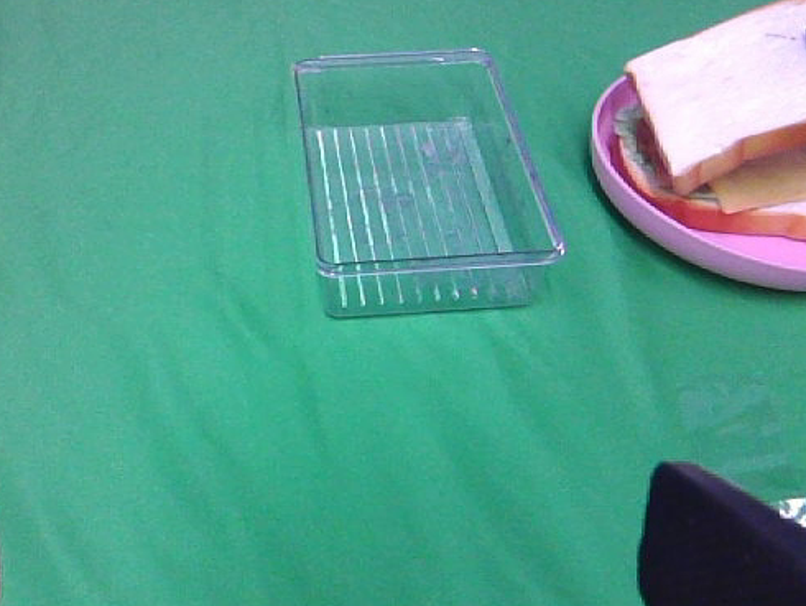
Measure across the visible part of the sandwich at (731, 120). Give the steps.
Real size ≈ 13.1 cm
Edge pixels: (731, 18), (731, 231)
Size in pixels = 231 - 18 = 213 px
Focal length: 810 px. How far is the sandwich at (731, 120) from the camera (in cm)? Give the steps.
Depth = focal length × real size / size in pixels = 810 × 13.1 / 213 = 49.8 cm
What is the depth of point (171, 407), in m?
0.421
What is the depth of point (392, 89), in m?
0.559
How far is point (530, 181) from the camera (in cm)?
47.6
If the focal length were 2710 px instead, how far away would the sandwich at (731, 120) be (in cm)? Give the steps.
Depth = focal length × real size / size in pixels = 2710 × 13.1 / 213 = 166.7 cm
